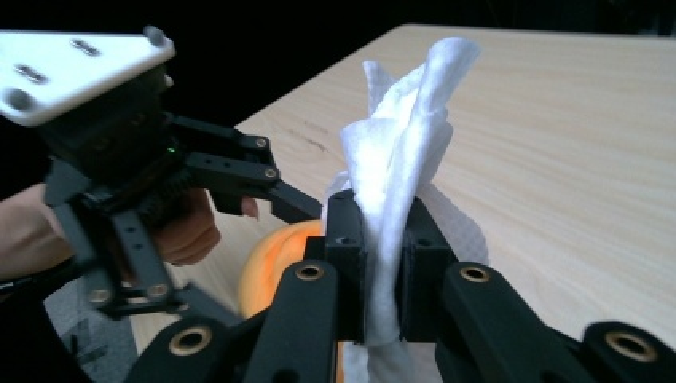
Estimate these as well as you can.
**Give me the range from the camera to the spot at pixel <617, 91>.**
33.6 centimetres

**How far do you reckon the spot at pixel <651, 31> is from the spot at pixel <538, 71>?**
133.9 centimetres

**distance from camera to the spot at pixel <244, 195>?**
19.3 centimetres

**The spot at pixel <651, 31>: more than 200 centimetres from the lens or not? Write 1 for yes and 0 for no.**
0

